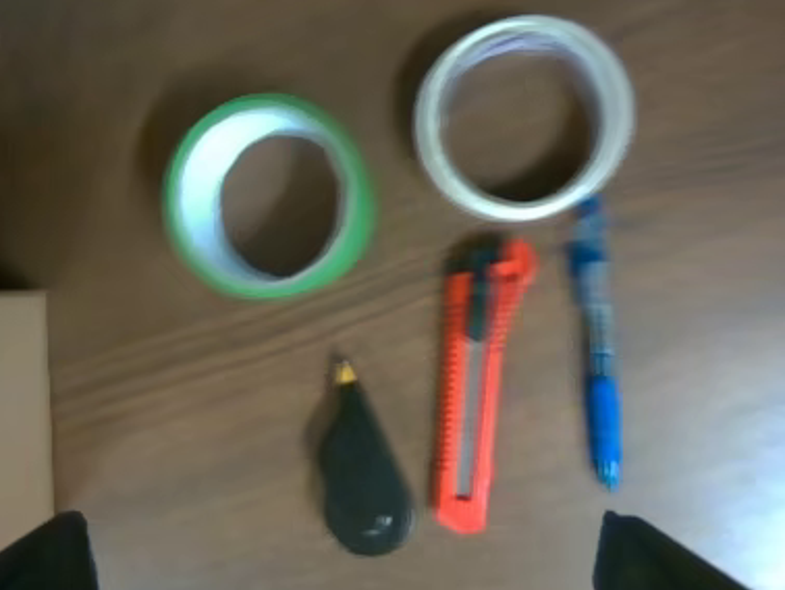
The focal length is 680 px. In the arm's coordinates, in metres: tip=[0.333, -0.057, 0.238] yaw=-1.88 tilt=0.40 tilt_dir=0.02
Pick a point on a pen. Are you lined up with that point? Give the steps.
Pen: at (590, 229)
Going straight down, the gripper lands at: (421, 344)
Offset right in the picture ≈ 0.081 m
Offset up in the picture ≈ 0.057 m
Picture right, in the arm's axes = (cos(yaw), sin(yaw)) = (cos(-1.88), sin(-1.88)) = (-0.304, -0.953)
Picture up, in the arm's axes = (-sin(yaw), cos(yaw)) = (0.953, -0.304)
Move = offset right · picture right + offset up · picture up = 0.081 · (-0.304, -0.953) + 0.057 · (0.953, -0.304) = (0.030, -0.095) m
Goal = tip + move = (0.333, -0.057) + (0.030, -0.095) = (0.363, -0.152) m
Length of the move = √(0.030² + (-0.095)²) = 0.100 m
Lined up (within 0.02 m)? 0.100 ≥ 0.02, so no
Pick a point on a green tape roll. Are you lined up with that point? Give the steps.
Green tape roll: at (266, 115)
Going straight down, the gripper lands at: (421, 344)
Offset right in the picture ≈ -0.069 m
Offset up in the picture ≈ 0.107 m
Picture right, in the arm's axes = (cos(yaw), sin(yaw)) = (cos(-1.88), sin(-1.88)) = (-0.304, -0.953)
Picture up, in the arm's axes = (-sin(yaw), cos(yaw)) = (0.953, -0.304)
Move = offset right · picture right + offset up · picture up = -0.069 · (-0.304, -0.953) + 0.107 · (0.953, -0.304) = (0.123, 0.033) m
Goal = tip + move = (0.333, -0.057) + (0.123, 0.033) = (0.456, -0.024) m
Length of the move = √(0.123² + 0.033²) = 0.127 m
Lined up (within 0.02 m)? 0.127 ≥ 0.02, so no
